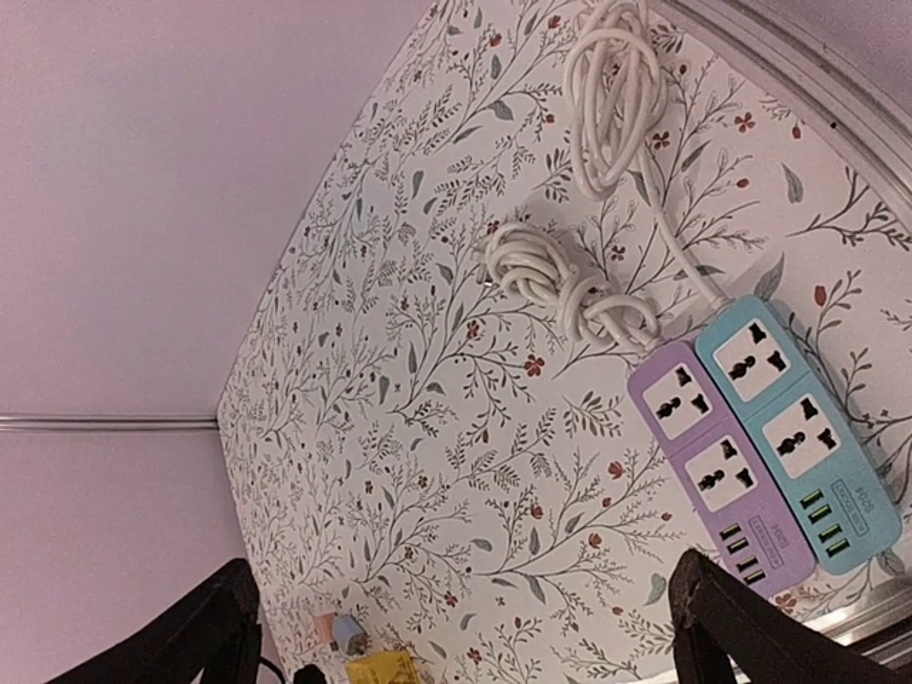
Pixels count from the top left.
Would shifting the gripper to the left, as the camera sees it, shrink its sideways misalignment with the teal power strip near (800,431)? no
Going by the picture, should the purple power strip near (707,448) be shifted left or right to make it less off-centre? left
